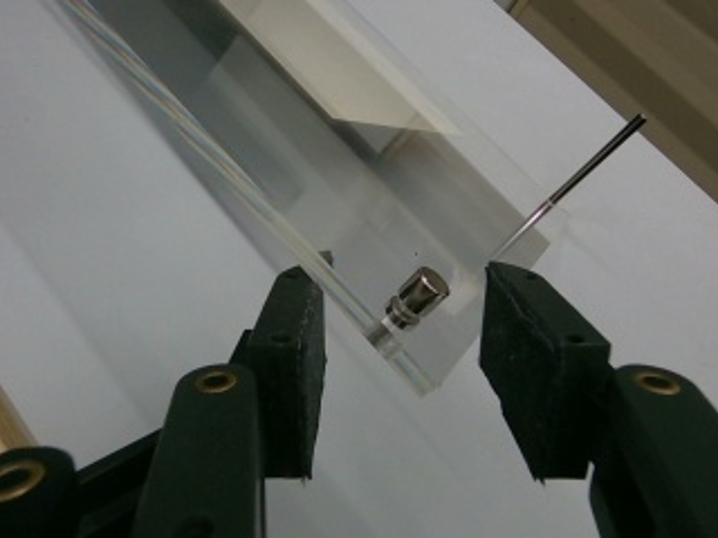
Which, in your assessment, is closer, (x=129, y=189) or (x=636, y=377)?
(x=636, y=377)

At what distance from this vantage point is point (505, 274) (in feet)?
0.318

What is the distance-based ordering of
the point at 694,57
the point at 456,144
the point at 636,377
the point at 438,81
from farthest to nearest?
the point at 694,57 → the point at 438,81 → the point at 456,144 → the point at 636,377

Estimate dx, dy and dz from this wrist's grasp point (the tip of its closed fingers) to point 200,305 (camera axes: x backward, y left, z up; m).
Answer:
(-0.049, 0.062, -0.006)

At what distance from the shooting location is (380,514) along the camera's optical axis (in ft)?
0.481

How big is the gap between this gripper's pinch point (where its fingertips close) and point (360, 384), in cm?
6.7

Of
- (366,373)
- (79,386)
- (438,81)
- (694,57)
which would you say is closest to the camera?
(79,386)

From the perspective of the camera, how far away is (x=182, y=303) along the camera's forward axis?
0.160 metres

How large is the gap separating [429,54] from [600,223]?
166 mm

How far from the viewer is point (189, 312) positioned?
0.520 ft

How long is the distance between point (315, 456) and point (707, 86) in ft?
4.782

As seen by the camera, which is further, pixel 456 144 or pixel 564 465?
pixel 456 144

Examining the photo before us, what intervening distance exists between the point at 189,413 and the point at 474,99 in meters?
0.322

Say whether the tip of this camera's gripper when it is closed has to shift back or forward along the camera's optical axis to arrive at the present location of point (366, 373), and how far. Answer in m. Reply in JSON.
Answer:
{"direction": "forward", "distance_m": 0.061}

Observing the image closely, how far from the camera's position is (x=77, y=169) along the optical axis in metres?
0.172

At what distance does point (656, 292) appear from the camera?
0.290 metres

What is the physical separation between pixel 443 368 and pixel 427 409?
0.020 meters

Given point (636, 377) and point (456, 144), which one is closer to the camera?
point (636, 377)

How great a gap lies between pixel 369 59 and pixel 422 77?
0.133 ft

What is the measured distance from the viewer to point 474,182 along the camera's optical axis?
0.908ft

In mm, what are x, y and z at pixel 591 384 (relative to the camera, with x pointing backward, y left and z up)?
(-72, -35, -17)

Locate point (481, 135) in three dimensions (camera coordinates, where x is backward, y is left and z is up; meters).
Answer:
(-0.310, -0.078, 0.085)

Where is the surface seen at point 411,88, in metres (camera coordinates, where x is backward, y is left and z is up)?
(-0.307, -0.034, 0.114)

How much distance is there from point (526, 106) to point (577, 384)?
0.340m

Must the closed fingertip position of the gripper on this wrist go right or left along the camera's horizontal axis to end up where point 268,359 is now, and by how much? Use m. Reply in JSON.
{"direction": "left", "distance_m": 0.023}

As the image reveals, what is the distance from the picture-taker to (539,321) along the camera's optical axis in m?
0.080

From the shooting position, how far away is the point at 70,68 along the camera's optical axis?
0.651 feet
